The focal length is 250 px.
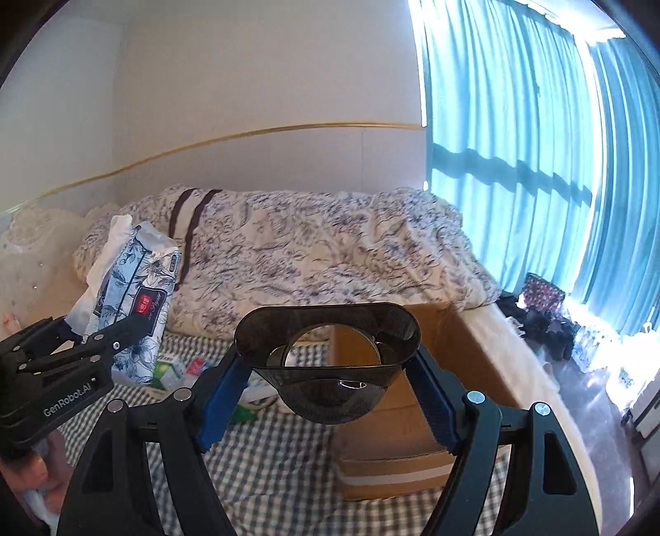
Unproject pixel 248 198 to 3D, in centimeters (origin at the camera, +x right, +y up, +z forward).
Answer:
(-31.1, 29.9, 91.1)

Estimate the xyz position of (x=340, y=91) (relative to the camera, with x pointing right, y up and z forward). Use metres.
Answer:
(0.055, 0.921, 1.019)

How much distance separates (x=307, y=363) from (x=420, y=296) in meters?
0.298

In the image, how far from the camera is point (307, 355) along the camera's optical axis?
55.3cm

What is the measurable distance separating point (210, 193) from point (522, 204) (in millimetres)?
1755

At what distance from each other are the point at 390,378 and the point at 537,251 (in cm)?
196.0

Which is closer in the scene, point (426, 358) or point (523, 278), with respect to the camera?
point (426, 358)

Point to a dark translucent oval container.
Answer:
(327,354)

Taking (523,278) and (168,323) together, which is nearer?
(168,323)

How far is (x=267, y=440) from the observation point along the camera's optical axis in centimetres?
36.2

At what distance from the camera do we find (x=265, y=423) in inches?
15.59

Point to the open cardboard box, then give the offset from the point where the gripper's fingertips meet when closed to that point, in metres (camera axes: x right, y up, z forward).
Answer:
(453,351), offset (0.221, -0.097, 0.275)

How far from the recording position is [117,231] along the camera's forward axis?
140 mm

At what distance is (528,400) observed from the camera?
34.0 cm

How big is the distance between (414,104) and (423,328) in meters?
1.152

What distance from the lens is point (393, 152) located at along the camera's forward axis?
1.145m

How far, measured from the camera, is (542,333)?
1207 mm

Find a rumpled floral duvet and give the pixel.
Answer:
[330,251]

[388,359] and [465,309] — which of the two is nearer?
[388,359]

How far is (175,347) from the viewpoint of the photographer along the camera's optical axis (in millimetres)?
574
